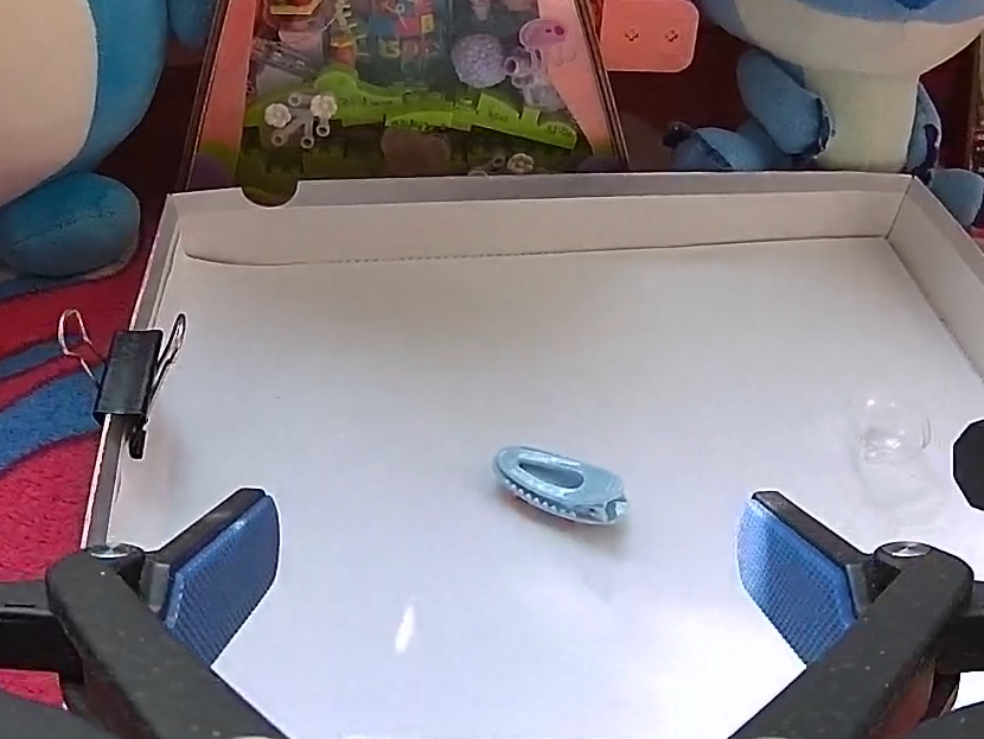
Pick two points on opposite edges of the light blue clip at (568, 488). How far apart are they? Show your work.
True size ≈ 3.9 cm
Opposite edges: (493, 463), (625, 508)
Size in pixels = sqrt((625 - 493)^2 + (508 - 463)^2) = 139 px
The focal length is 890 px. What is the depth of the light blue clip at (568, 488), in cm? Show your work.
Depth = focal length * true size / size in pixels = 890 * 3.9 / 139 = 25.0 cm
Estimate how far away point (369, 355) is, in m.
0.29
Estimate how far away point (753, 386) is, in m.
0.29
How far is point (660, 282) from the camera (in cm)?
32.9
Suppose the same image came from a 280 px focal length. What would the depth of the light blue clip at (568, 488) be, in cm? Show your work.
Depth = focal length * true size / size in pixels = 280 * 3.9 / 139 = 7.9 cm
